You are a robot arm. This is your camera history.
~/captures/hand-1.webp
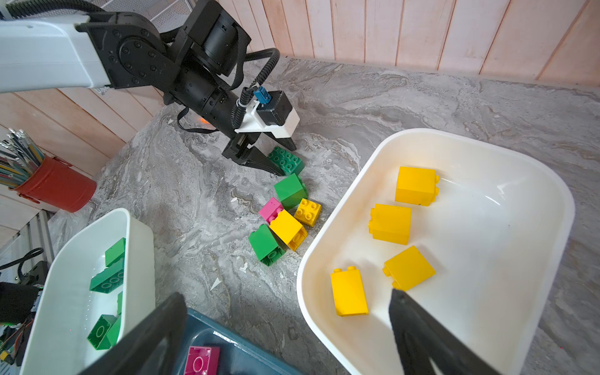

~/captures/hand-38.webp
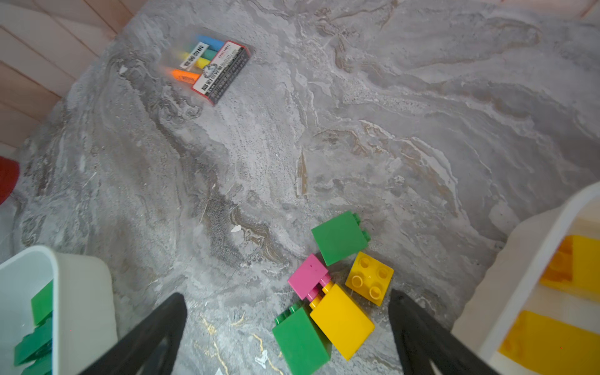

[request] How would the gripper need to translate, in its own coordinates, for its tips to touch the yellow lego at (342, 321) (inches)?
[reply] right 1.8 in, down 2.9 in, forward 1.5 in
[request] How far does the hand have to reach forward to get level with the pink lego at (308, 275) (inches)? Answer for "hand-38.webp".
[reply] 2.5 in
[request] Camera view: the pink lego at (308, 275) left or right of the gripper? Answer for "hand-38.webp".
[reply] right
